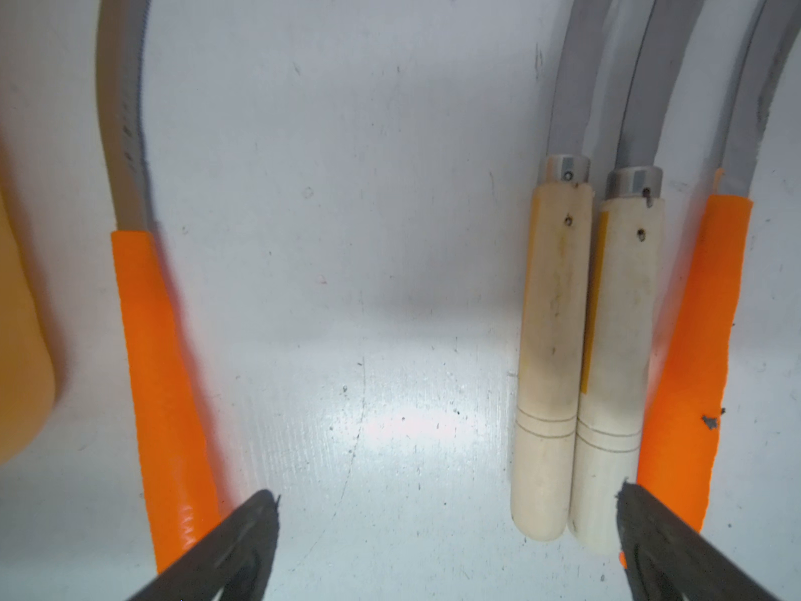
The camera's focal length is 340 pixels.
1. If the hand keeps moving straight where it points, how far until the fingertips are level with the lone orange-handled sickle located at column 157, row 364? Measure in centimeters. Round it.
Something like 5 centimeters.
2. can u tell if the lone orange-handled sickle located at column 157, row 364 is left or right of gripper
Looks like left.
